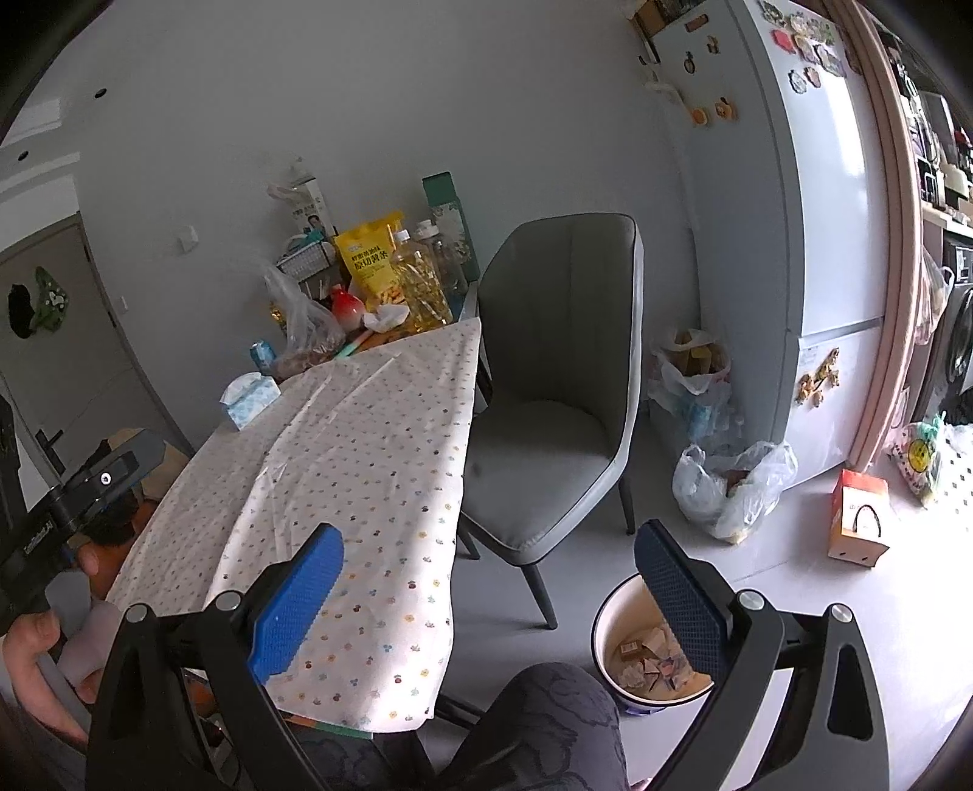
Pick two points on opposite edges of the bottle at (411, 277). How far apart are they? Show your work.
Physical size ≈ 8.2 cm
Edge pixels: (397, 282), (435, 271)
Size in the image = sqrt((435 - 397)^2 + (282 - 271)^2) = 40 px
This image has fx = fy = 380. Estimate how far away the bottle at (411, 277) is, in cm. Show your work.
Distance from the camera = focal length * physical size / size in the image = 380 * 8.2 / 40 = 77.9 cm
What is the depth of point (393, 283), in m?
0.97
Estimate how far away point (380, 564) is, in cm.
32.3
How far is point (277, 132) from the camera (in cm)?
83.9
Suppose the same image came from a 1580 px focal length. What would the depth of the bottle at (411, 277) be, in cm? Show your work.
Distance from the camera = focal length * physical size / size in the image = 1580 * 8.2 / 40 = 323.9 cm
